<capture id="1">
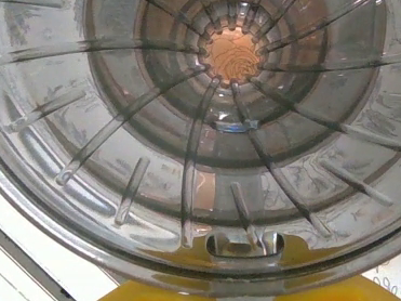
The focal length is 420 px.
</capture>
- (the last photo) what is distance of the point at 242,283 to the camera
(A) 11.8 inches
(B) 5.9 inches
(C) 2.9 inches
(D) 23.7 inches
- C
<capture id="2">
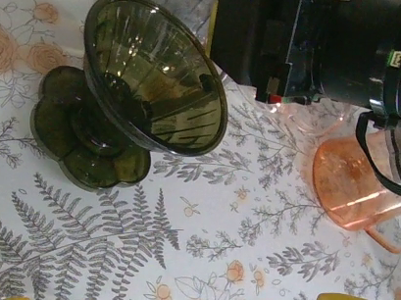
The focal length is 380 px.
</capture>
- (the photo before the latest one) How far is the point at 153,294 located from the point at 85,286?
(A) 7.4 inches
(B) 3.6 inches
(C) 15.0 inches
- A
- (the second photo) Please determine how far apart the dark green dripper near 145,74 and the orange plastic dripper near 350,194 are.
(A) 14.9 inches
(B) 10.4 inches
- B
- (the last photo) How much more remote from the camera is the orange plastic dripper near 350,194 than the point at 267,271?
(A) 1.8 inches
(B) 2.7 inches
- B
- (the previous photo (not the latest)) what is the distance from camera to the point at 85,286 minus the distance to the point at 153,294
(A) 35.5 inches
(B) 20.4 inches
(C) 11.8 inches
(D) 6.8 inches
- D
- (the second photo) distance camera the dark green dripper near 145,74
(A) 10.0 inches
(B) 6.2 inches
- A
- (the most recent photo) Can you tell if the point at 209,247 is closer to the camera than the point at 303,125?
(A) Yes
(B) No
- A
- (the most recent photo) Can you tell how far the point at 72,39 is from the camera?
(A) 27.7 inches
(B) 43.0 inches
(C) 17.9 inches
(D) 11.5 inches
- D
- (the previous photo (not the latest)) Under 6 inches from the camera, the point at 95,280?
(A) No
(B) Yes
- A
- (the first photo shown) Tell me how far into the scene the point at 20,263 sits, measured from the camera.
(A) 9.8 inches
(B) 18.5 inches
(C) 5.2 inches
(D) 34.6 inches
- A
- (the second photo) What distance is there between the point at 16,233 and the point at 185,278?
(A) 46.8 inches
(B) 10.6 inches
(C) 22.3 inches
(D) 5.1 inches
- D
